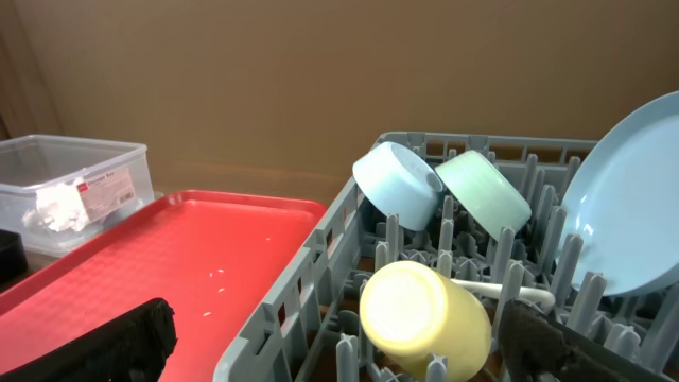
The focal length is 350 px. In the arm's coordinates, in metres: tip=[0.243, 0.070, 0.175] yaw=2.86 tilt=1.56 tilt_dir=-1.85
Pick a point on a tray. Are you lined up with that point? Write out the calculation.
Tray: pixel (198, 253)
Where the gripper would land if lowered straight down: below the image
Gap right in the image ~ -0.189 m
Gap up in the image ~ 0.301 m
Image right, in the arm's axes = (cos(yaw), sin(yaw)) = (cos(2.86), sin(2.86)) = (-0.961, 0.278)
Image up, in the arm's axes = (-sin(yaw), cos(yaw)) = (-0.278, -0.961)
Move = gap right * image right + gap up * image up = -0.189 * (-0.961, 0.278) + 0.301 * (-0.278, -0.961) = (0.098, -0.342) m
Target = tip + move = (0.243, 0.070) + (0.098, -0.342) = (0.341, -0.272) m
Distance to move = sqrt(0.098**2 + (-0.342)**2) = 0.356 m
Lined up (within 0.02 m)? 0.356 >= 0.02, so no
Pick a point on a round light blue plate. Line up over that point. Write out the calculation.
Round light blue plate: pixel (621, 197)
Where the gripper would land if lowered straight down: below the image
Gap right in the image ~ 0.275 m
Gap up in the image ~ 0.232 m
Image right, in the arm's axes = (cos(yaw), sin(yaw)) = (cos(2.86), sin(2.86)) = (-0.961, 0.278)
Image up, in the arm's axes = (-sin(yaw), cos(yaw)) = (-0.278, -0.961)
Move = gap right * image right + gap up * image up = 0.275 * (-0.961, 0.278) + 0.232 * (-0.278, -0.961) = (-0.329, -0.147) m
Target = tip + move = (0.243, 0.070) + (-0.329, -0.147) = (-0.086, -0.077) m
Distance to move = sqrt((-0.329)**2 + (-0.147)**2) = 0.360 m
Lined up before moving (within 0.02 m)? 0.360 >= 0.02, so no
